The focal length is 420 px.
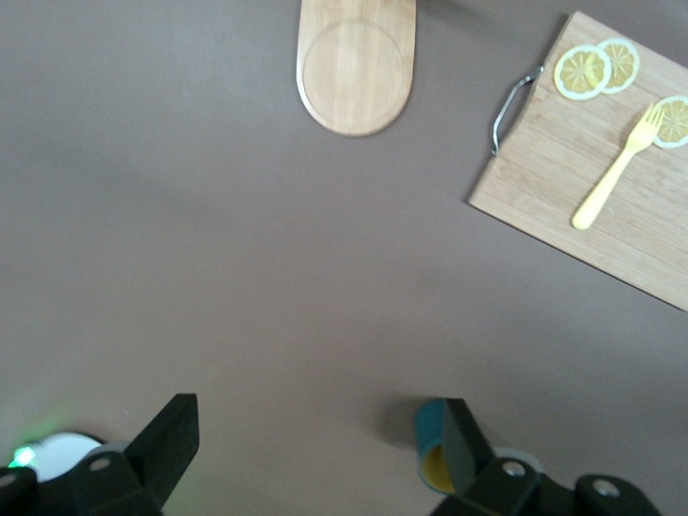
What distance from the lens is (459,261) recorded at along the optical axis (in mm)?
543

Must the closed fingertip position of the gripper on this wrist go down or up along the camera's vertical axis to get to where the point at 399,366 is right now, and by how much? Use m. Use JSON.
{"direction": "down", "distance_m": 0.082}

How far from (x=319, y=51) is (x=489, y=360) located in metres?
0.454

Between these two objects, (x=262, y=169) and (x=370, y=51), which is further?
(x=262, y=169)

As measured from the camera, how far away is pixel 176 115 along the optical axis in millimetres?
520

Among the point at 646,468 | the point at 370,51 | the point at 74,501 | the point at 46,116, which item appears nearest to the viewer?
the point at 74,501

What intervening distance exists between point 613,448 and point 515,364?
0.198m

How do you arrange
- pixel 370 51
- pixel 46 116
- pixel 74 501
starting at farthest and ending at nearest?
pixel 46 116 → pixel 370 51 → pixel 74 501

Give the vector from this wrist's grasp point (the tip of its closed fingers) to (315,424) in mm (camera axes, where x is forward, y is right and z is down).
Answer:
(443, -36, 174)

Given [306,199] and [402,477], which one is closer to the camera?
[306,199]

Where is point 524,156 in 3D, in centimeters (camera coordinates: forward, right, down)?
(49.4, 21.1, -12.6)

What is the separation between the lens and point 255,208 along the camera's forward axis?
541 millimetres

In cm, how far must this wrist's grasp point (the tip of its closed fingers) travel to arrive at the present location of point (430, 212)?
40.5

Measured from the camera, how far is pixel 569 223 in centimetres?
51.0

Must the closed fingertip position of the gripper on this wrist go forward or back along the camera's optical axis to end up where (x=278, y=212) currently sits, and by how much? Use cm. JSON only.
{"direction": "forward", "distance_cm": 37.6}

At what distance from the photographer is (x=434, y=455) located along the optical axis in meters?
0.542

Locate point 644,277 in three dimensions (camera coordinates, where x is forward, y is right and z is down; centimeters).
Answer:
(52.3, 37.6, 2.0)

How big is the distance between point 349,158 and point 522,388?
39.5cm

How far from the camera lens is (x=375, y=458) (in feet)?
2.021

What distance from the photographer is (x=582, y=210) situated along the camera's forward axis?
50.0 cm

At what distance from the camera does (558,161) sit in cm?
49.4

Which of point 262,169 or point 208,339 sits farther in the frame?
point 208,339

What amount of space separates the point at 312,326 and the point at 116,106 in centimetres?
37.7

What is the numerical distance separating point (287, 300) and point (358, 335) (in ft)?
0.356

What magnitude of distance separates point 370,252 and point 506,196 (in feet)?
0.597

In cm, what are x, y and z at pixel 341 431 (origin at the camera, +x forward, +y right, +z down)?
(60.8, -0.9, 24.8)

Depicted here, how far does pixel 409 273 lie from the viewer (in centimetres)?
55.0
